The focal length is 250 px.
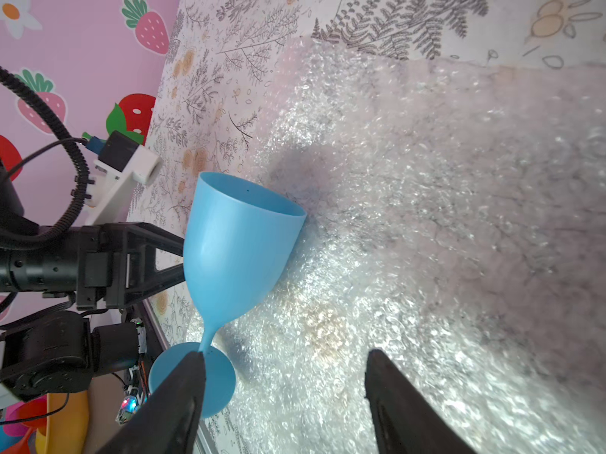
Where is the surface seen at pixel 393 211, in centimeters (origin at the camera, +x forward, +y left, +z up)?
(16.9, -5.7, 1.0)

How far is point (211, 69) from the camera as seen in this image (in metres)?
0.347

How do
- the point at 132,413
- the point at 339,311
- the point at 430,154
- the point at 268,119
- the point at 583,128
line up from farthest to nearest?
the point at 132,413 > the point at 268,119 > the point at 339,311 > the point at 430,154 > the point at 583,128

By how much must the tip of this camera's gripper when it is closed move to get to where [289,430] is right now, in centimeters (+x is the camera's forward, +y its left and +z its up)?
(10.6, 0.4, -10.0)

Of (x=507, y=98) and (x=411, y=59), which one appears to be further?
(x=411, y=59)

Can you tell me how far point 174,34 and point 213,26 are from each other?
0.161 metres

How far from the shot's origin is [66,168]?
47.7 cm

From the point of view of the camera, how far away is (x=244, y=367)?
9.54 inches

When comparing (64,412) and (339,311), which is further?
(64,412)

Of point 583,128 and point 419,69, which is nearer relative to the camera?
point 583,128

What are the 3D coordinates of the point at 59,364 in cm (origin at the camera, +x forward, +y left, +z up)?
(27.4, 28.3, -14.9)

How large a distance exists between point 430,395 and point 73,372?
0.379 m

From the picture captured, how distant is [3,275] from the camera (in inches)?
7.18

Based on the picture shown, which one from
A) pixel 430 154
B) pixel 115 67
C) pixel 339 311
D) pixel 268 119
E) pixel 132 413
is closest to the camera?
pixel 430 154

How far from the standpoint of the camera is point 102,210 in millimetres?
187

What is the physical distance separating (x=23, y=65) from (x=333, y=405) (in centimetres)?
64.8

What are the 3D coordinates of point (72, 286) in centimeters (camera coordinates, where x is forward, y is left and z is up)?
(20.1, 19.7, -4.7)

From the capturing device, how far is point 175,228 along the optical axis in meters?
0.368

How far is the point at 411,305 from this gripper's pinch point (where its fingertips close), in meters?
0.093

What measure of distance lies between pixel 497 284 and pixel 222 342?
24.2cm

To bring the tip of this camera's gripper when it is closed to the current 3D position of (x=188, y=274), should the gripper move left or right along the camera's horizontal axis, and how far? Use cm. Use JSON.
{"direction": "left", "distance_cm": 7.2}

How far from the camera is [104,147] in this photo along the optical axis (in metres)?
0.182

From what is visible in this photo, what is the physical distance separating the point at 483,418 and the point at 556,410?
0.028 meters

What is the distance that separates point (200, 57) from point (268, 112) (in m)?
0.212

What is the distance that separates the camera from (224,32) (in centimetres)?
33.1

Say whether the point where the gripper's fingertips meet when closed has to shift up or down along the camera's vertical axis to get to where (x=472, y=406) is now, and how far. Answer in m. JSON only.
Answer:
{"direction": "down", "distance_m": 0.035}

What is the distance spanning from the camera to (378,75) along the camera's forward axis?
18.4cm
